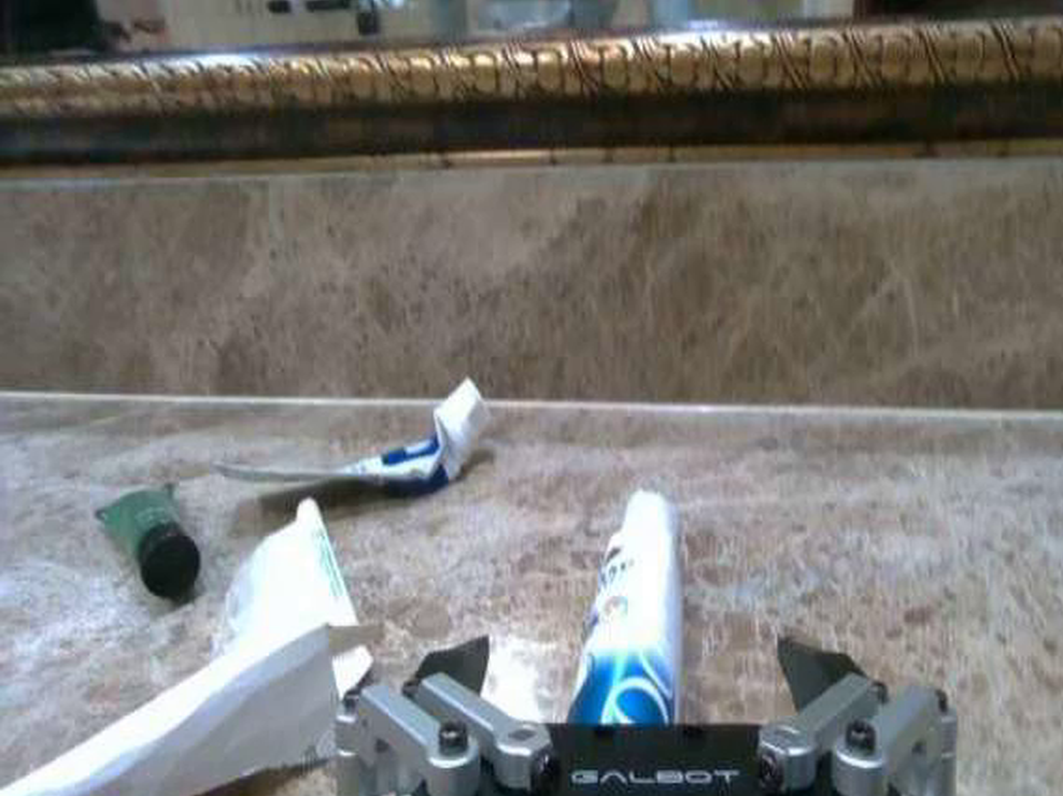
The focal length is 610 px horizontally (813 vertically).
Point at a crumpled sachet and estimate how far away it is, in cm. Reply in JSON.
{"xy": [402, 458], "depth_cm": 35.8}
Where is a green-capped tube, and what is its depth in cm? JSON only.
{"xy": [152, 539], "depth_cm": 28.8}
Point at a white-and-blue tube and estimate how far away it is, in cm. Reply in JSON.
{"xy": [626, 608], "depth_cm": 22.5}
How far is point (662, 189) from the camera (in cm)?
38.1
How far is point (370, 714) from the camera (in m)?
0.140
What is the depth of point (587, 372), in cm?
42.2
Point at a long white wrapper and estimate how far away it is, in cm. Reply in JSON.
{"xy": [189, 718], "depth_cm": 19.6}
